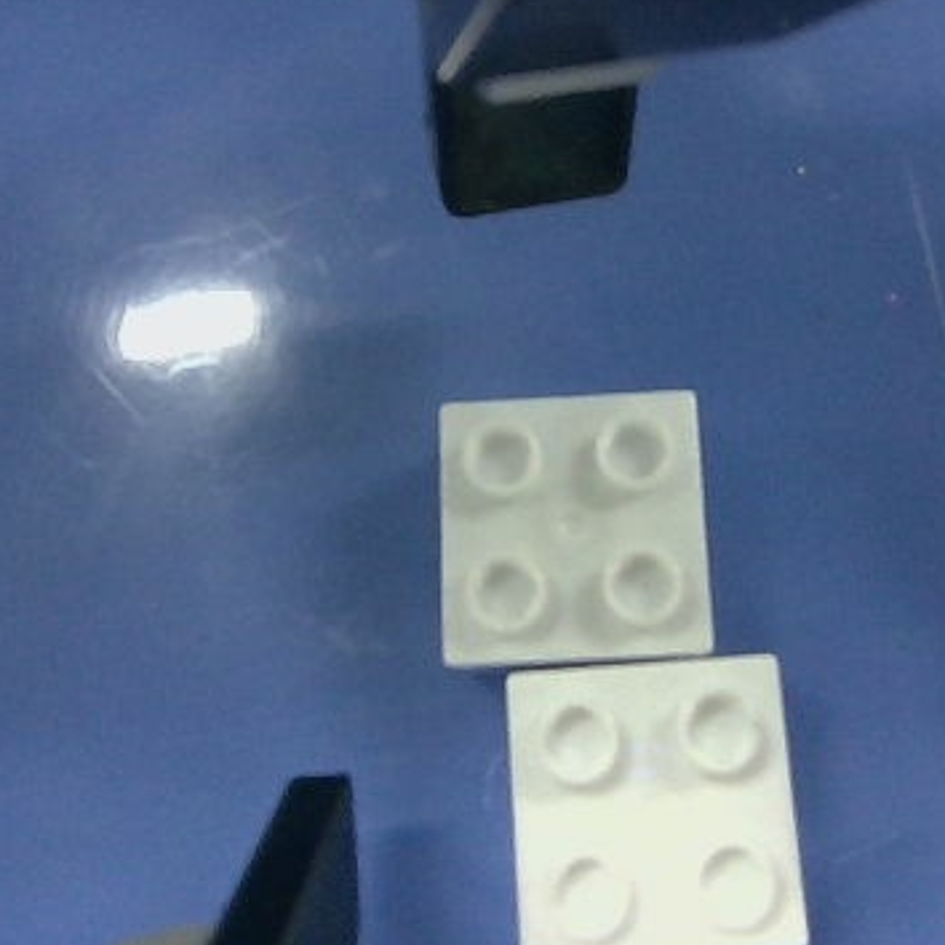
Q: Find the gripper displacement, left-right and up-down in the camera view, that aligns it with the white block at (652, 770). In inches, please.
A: Left: 0.1 in; up: 0.5 in
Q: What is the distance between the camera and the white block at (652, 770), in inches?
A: 5.6 in
